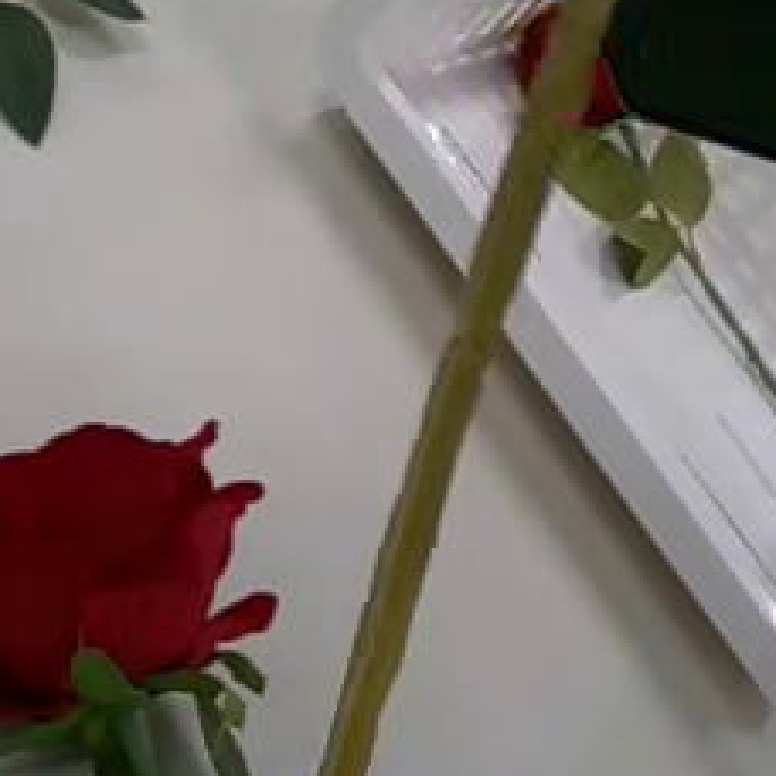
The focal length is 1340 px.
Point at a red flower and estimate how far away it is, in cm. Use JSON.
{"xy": [134, 549], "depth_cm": 31.3}
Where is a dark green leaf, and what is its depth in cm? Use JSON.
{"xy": [15, 59], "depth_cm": 47.0}
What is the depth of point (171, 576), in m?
0.315
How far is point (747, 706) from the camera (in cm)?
51.9
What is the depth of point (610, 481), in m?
0.547
